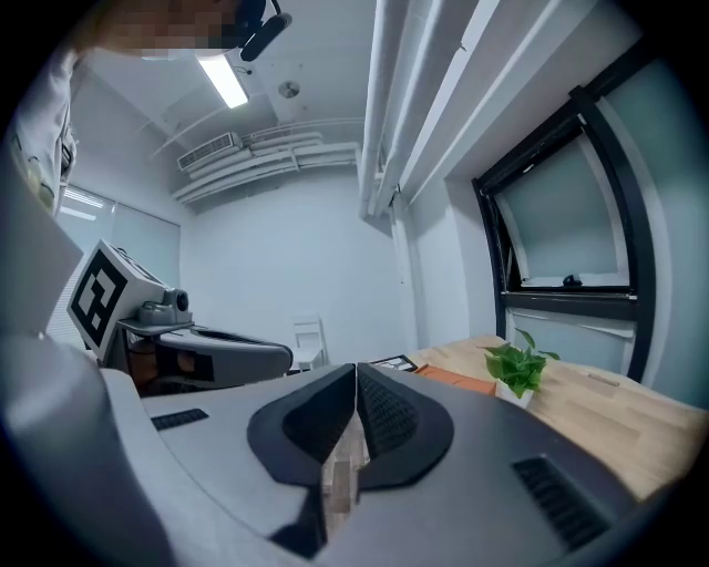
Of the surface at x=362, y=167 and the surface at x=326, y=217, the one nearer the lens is the surface at x=362, y=167.
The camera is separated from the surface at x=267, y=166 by 5.6 feet.
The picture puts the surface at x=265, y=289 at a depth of 6.6 feet.
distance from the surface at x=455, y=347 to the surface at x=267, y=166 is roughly 8.5 feet
